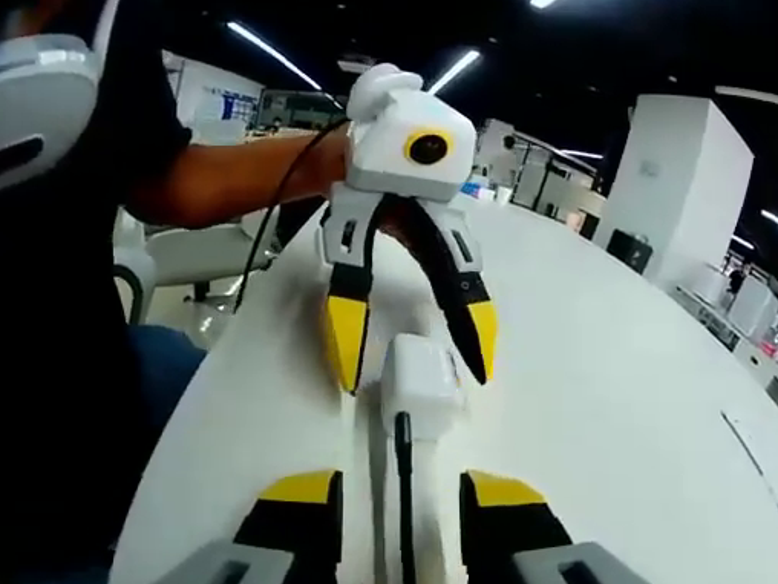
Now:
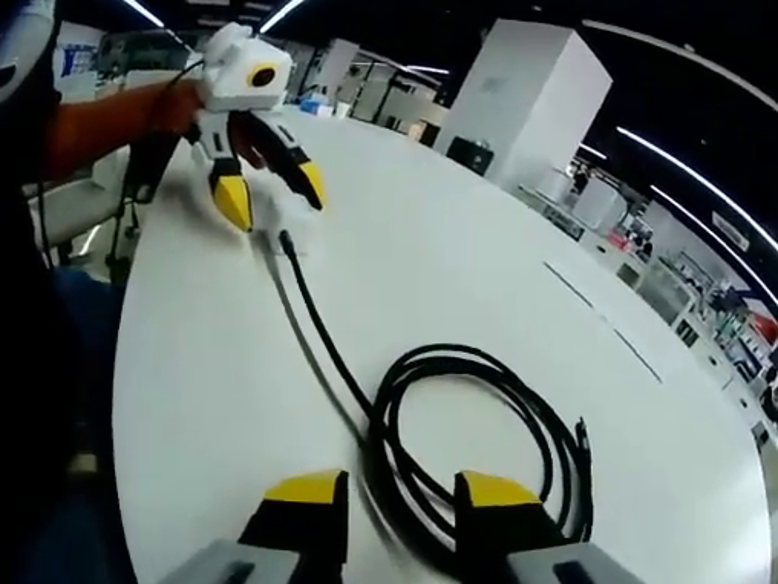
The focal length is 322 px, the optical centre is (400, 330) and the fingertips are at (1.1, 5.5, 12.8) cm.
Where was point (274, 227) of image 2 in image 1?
[391, 400]
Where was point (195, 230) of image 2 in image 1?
[292, 356]
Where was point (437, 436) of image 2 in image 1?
out of view
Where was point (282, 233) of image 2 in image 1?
[400, 415]
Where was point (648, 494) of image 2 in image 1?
out of view
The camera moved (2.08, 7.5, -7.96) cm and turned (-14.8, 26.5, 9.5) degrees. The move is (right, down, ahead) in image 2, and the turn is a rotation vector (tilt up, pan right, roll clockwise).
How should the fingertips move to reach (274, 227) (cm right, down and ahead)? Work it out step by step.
Match in image 1: (391, 400)
Lens distortion: too large to triangulate
Estimated depth ~ 23.3 cm
Right of the camera ~ -10.0 cm
Down from the camera ~ -8.2 cm
From the fingertips = (right, down, depth) - fingertips = (-10.0, -8.2, 23.3) - (1.1, 5.5, 12.8) = (-11.1, -13.7, 10.5) cm
Between the fingers? no
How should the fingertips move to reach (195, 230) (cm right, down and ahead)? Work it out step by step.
Match in image 1: (292, 356)
Lens distortion: too large to triangulate
Estimated depth ~ 22.3 cm
Right of the camera ~ -17.5 cm
Down from the camera ~ -8.5 cm
From the fingertips = (right, down, depth) - fingertips = (-17.5, -8.5, 22.3) - (1.1, 5.5, 12.8) = (-18.6, -14.0, 9.5) cm
Between the fingers? no
